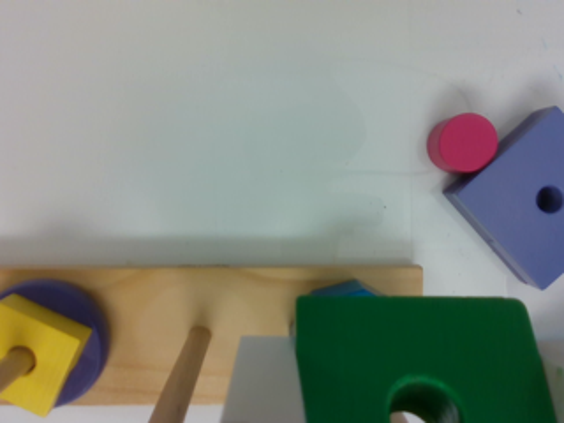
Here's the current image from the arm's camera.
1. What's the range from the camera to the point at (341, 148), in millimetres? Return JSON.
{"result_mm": 342}
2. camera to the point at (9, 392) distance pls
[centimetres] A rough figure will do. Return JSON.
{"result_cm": 29}
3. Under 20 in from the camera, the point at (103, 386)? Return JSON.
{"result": true}
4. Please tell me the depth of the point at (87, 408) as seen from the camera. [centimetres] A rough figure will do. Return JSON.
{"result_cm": 35}
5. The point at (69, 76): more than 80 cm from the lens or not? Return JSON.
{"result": false}
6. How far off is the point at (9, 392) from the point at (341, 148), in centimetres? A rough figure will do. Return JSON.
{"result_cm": 23}
